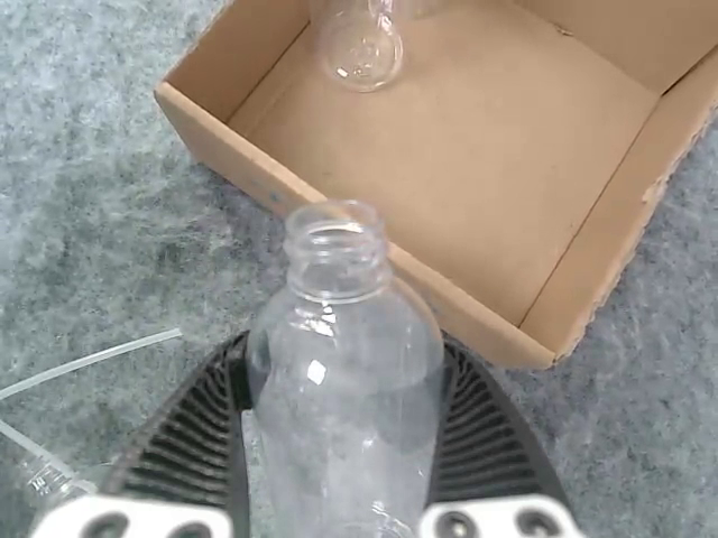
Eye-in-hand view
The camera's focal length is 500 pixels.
I'm trying to tell which is farther from the camera, pixel x=28, y=360 or pixel x=442, y=120. pixel x=442, y=120
I'm trying to tell which is farther from the camera, pixel x=315, y=354 or pixel x=113, y=96. pixel x=113, y=96
what is distance of the cardboard box at x=450, y=168 to the camera
Roughly is fine. Don't use digits. twenty-three centimetres
How far away does the thin tube at x=91, y=360 sit from the point where this was shot? Roughly is fine. Don't use digits. twenty centimetres
Report the depth value at pixel x=48, y=499. Roughly is fine. Don't use digits. nineteen centimetres
Camera distance of pixel x=73, y=489? Roughly is fine. Don't use digits. nineteen centimetres
For this image, determine the depth of pixel x=266, y=205. Roughly is fine. Don't use digits. twenty-one centimetres
